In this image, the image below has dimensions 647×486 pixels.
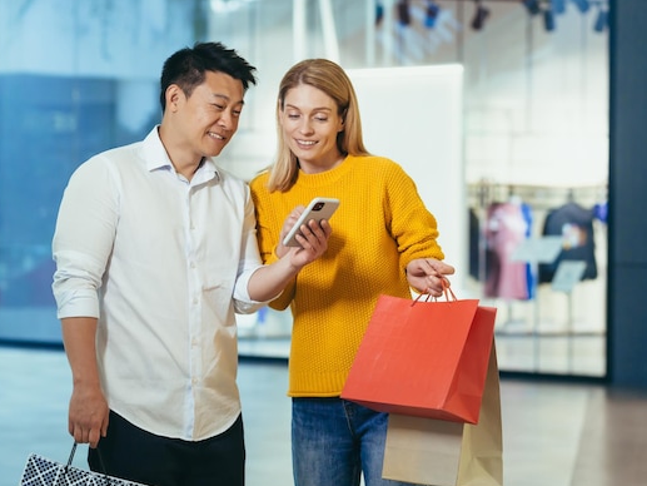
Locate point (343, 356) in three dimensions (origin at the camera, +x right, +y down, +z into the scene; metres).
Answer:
(0.05, 0.27, 2.63)

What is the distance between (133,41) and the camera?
12.6 meters

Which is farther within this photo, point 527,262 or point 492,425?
point 527,262

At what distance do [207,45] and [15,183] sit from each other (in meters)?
11.1

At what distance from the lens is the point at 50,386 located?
31.5 feet

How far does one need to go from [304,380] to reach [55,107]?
429 inches

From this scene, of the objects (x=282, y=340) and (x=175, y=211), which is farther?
(x=282, y=340)

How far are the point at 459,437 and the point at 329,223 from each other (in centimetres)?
58

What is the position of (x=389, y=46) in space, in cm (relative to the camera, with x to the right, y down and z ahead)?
(68, -201, 1152)

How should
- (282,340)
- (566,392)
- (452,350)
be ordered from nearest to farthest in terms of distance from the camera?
(452,350), (566,392), (282,340)

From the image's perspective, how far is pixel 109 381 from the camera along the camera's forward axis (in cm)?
241

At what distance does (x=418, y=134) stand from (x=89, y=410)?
375 centimetres

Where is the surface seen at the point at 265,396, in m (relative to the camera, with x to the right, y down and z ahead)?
(-0.47, 1.26, 9.19)

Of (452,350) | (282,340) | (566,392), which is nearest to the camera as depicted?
(452,350)

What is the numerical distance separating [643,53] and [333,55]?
9.76ft

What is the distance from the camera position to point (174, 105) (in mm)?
2480

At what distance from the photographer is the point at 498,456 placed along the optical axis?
2.47 metres

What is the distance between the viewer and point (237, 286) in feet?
8.22

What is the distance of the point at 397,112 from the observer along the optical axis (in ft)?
20.6

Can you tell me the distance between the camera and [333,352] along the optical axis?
8.67ft

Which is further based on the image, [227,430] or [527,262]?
[527,262]

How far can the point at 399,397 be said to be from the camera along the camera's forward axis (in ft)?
7.76

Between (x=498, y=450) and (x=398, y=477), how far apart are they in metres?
0.23
